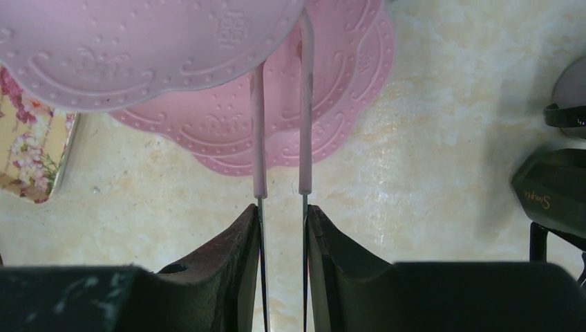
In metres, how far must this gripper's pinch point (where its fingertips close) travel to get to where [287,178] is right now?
0.169

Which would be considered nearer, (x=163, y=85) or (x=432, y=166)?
(x=163, y=85)

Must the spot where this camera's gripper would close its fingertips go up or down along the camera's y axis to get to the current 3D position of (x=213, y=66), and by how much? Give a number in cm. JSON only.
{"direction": "up", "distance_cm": 5.3}

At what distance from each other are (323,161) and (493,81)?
0.596 ft

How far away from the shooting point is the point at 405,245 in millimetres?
320

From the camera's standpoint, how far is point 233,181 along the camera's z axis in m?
0.323

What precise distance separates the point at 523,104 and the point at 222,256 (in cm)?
32.9

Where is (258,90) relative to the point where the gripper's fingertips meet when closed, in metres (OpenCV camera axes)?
(-0.013, -0.059, 0.002)

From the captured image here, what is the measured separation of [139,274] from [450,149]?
0.320m

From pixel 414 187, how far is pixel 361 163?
0.060 m

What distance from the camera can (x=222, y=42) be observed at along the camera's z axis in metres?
0.097

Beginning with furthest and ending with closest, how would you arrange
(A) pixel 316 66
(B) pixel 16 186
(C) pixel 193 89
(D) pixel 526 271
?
1. (B) pixel 16 186
2. (A) pixel 316 66
3. (C) pixel 193 89
4. (D) pixel 526 271

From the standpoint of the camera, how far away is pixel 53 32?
0.332 ft

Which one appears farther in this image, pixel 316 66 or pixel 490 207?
pixel 490 207

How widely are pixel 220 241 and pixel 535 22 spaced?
0.344m

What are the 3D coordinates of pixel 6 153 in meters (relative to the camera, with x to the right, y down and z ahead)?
(-0.326, -0.016, 0.336)

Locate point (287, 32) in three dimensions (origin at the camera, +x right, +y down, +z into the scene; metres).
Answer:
(-0.002, -0.040, 0.089)

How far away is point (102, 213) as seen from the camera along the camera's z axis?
1.126ft

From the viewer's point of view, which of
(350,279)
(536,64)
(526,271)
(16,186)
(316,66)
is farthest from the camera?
(16,186)

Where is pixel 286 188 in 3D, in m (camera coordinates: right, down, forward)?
(-0.007, 0.022, 0.320)

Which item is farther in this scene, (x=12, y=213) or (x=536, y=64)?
(x=12, y=213)

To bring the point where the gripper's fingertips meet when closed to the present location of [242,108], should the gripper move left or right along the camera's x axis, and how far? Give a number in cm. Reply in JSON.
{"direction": "left", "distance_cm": 3.0}

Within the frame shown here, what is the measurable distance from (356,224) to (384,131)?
0.102 meters

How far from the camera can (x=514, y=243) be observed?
310 millimetres

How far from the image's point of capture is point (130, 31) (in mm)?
101

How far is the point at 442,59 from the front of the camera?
28.6 centimetres

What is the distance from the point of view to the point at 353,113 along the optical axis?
0.935 feet
